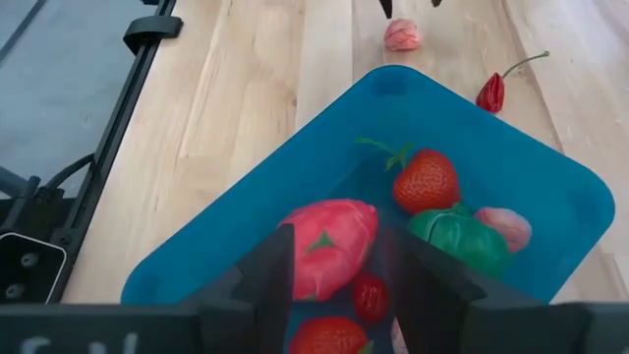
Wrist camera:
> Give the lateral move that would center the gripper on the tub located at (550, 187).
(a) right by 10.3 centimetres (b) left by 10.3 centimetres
(a)
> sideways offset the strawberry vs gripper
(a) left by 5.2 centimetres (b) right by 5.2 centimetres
(b)
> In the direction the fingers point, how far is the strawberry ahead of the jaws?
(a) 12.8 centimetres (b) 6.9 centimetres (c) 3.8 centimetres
(b)
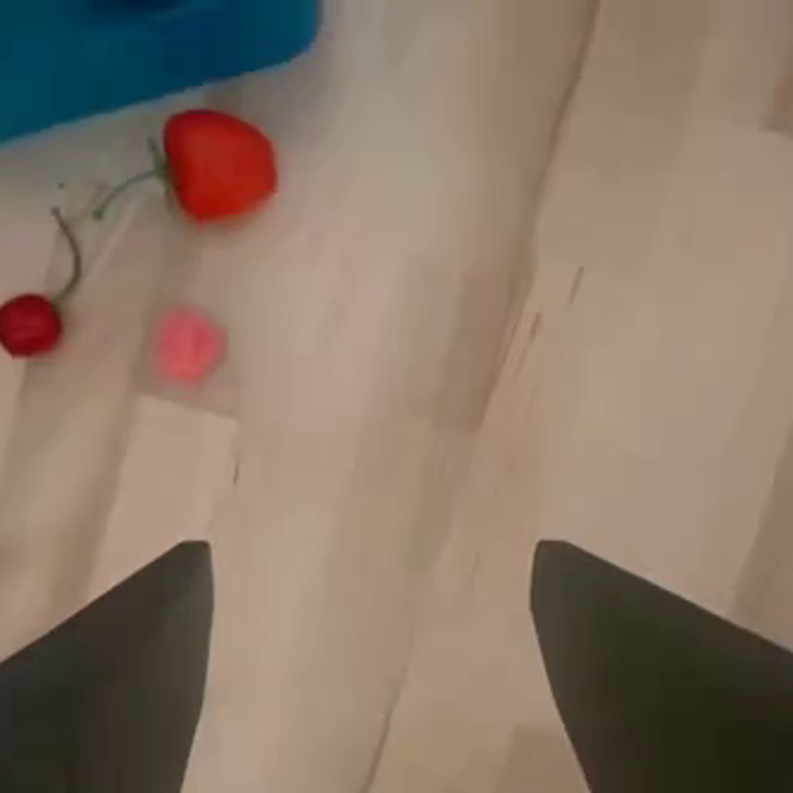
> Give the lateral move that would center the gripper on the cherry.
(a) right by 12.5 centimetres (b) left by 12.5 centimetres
(b)
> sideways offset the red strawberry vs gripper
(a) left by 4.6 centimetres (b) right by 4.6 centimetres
(a)
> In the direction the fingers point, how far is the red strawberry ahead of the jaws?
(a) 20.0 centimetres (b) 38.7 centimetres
(a)
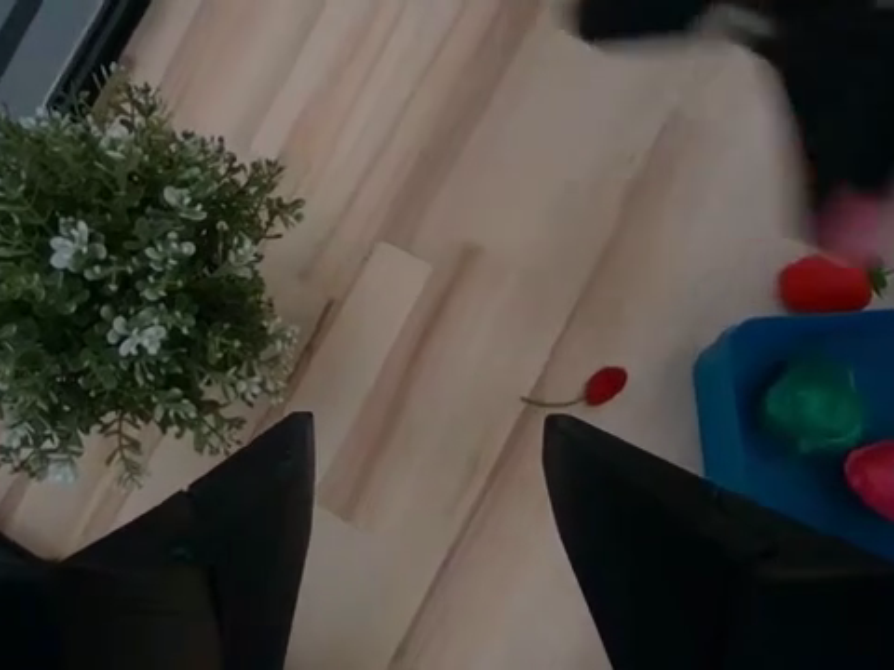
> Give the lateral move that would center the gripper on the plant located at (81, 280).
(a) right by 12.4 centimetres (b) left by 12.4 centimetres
(b)
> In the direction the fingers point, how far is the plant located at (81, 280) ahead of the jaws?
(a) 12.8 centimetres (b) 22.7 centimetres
(a)
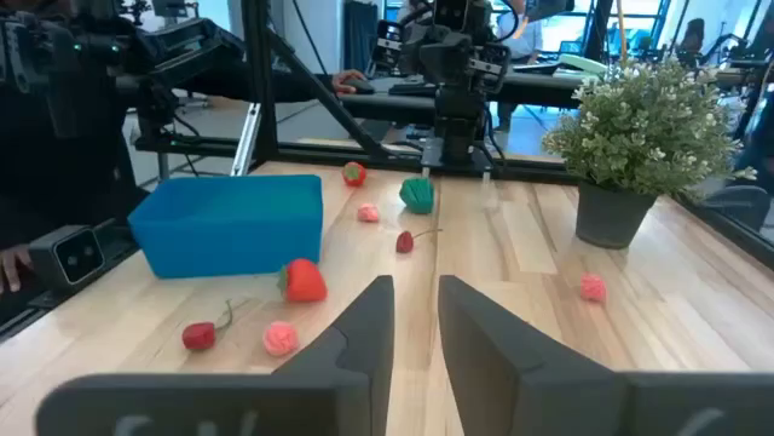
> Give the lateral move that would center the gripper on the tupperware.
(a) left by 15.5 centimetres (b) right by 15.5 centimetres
(a)
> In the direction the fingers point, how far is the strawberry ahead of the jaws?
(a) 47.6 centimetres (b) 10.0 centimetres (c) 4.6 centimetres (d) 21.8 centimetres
(d)
